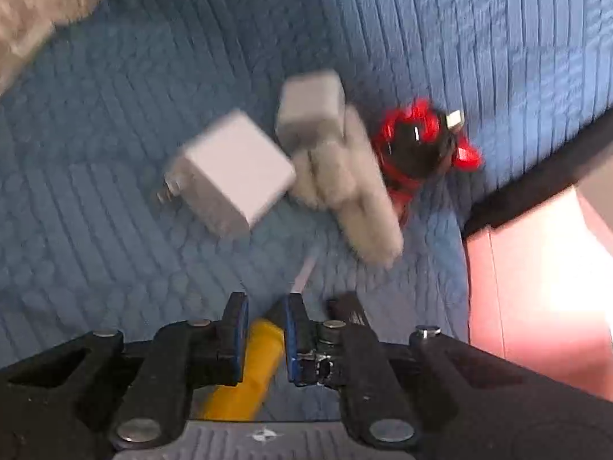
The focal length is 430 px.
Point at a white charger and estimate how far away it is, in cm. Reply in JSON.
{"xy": [231, 173], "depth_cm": 21.6}
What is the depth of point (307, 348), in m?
0.102
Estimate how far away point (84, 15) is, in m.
0.231
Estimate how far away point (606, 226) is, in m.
0.306
